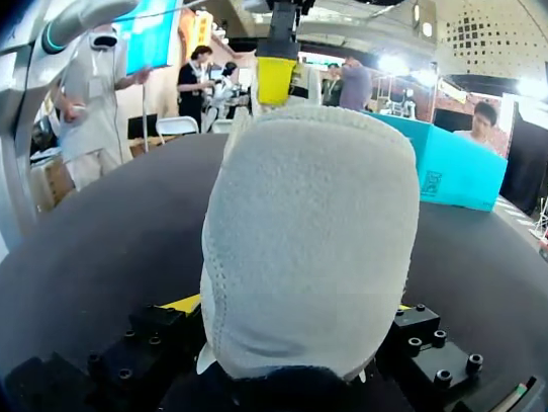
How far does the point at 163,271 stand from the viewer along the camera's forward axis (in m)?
0.15

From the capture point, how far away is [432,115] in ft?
13.34

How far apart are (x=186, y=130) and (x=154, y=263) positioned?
70.90 inches

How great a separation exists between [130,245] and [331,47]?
6824 millimetres

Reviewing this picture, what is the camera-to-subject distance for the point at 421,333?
0.06 meters

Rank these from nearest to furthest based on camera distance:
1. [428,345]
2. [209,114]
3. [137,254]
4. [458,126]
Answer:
1. [428,345]
2. [137,254]
3. [209,114]
4. [458,126]

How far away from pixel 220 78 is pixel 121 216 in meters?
3.09

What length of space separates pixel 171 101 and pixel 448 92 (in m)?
6.58

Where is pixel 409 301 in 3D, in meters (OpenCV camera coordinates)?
(0.109, 0.076, 0.134)

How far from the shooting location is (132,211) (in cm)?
24.2

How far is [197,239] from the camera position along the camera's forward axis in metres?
0.20

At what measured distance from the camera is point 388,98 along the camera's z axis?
411.4cm

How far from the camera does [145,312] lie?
0.07 meters

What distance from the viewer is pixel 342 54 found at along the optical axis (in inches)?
188.71

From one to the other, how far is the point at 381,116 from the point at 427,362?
20.45 inches

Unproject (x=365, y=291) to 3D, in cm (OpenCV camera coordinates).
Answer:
(2.5, 2.3, 5.2)

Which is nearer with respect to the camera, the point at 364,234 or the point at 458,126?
the point at 364,234

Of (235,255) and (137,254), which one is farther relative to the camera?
(137,254)

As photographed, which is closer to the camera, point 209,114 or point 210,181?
point 210,181

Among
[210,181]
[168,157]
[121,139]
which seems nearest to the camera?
[210,181]

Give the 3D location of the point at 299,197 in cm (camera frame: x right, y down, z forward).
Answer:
(0.7, -0.2, 5.4)

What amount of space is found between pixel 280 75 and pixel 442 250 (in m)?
0.26

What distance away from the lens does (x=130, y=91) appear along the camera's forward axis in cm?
223.7
